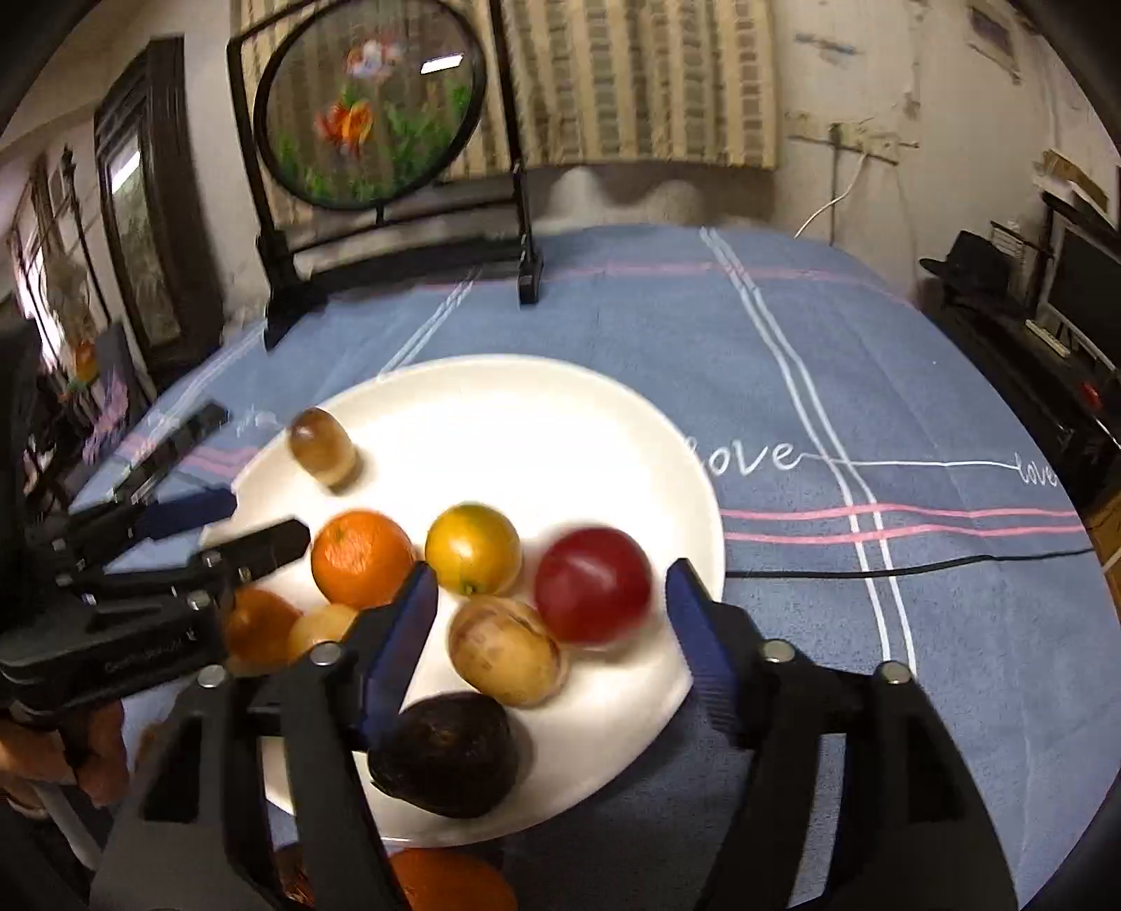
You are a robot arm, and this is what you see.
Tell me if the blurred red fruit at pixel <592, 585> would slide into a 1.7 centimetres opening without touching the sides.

No.

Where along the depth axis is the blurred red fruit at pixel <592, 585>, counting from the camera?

Close to 11.9 centimetres.

